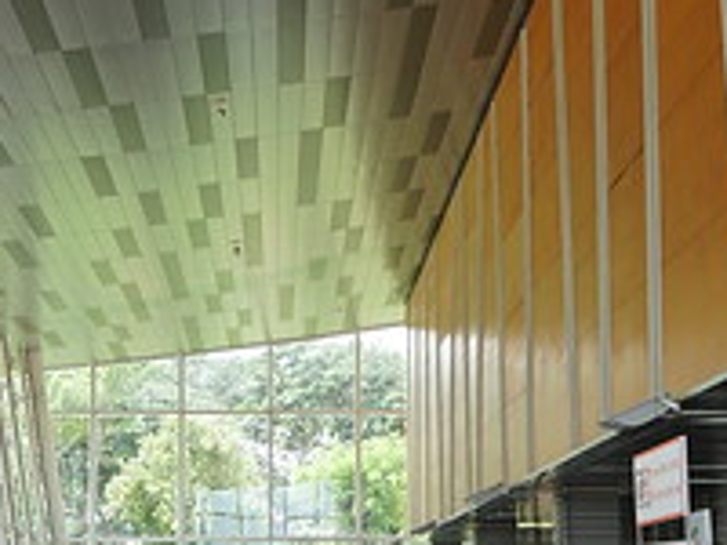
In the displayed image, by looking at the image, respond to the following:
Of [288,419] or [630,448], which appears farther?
[288,419]

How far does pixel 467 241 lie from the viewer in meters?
20.1

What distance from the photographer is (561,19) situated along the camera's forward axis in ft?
43.8

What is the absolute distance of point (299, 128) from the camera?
1790 cm

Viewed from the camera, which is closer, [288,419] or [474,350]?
[474,350]

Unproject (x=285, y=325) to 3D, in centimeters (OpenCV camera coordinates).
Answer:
(-148, 100, 3050)

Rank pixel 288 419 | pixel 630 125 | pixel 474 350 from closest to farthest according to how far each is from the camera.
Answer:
pixel 630 125 → pixel 474 350 → pixel 288 419

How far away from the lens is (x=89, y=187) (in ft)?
62.4

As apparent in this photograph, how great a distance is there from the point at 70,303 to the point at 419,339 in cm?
571

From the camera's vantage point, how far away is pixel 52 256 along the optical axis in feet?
73.5

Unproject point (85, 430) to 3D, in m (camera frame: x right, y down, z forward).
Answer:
(-5.43, 3.08, 31.23)

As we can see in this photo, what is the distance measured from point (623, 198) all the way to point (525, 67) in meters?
4.66

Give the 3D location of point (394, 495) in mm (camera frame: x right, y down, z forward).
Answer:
(601, 4364, 31394)

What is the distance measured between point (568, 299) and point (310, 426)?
62.7ft

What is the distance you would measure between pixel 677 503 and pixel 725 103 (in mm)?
2043

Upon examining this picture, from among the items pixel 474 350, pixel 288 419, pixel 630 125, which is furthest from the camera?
pixel 288 419

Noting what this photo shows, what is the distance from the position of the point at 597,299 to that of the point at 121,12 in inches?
189

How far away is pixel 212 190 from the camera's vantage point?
65.5ft

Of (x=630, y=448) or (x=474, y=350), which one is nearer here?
(x=630, y=448)

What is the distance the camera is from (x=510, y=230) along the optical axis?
16.3 metres

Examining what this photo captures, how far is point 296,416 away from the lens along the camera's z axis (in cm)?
3155

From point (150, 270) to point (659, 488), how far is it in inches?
637

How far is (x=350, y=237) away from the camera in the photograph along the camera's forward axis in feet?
79.1
